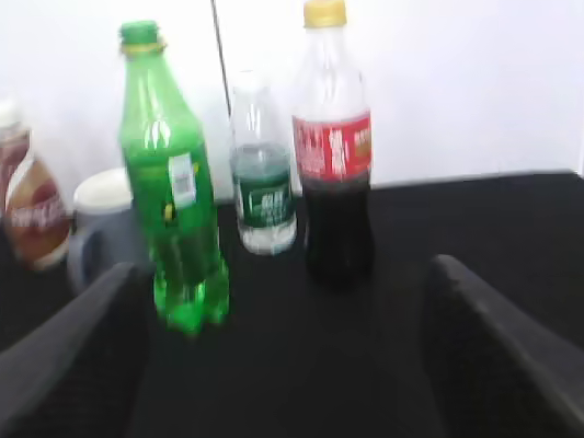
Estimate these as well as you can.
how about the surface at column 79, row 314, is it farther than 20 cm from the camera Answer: No.
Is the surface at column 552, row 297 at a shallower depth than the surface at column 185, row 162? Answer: No.
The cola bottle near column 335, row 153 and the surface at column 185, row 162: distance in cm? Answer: 11.0
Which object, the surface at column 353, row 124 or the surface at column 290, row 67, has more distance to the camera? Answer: surface at column 290, row 67
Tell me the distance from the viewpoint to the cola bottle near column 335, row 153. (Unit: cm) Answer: 39.5
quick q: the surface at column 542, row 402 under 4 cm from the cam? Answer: No.
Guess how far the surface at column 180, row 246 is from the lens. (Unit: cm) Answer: 39.0
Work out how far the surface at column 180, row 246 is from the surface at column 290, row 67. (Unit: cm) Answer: 25.5
